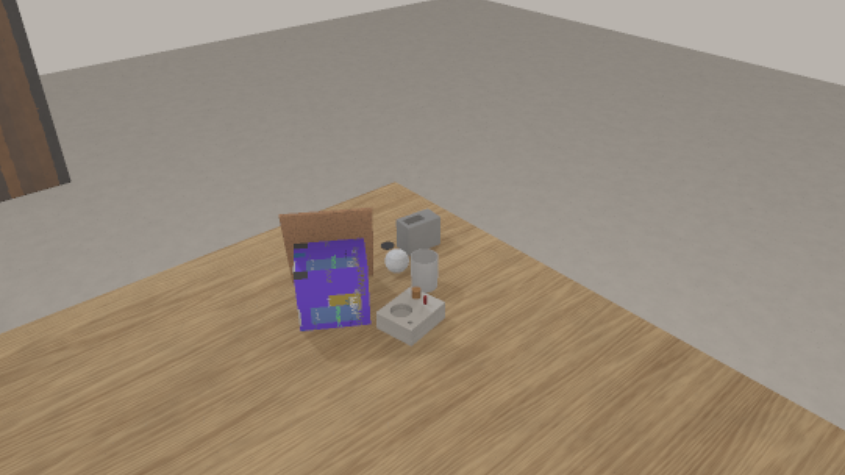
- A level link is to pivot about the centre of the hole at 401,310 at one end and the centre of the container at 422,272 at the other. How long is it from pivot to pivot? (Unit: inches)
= 4
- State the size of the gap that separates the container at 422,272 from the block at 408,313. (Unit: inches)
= 1
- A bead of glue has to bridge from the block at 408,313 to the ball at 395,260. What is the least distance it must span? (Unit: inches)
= 3
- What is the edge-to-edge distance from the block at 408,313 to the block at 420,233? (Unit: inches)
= 5
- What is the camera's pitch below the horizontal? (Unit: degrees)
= 32
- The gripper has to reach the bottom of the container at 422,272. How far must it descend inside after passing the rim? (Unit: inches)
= 2
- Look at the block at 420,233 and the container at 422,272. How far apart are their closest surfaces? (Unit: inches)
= 3
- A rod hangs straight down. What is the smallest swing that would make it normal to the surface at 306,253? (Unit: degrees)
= 0
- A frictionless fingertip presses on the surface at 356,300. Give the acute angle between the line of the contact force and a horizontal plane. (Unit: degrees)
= 0
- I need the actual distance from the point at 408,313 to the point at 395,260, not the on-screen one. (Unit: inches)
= 5
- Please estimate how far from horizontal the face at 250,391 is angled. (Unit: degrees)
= 0
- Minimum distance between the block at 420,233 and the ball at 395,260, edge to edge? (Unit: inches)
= 1
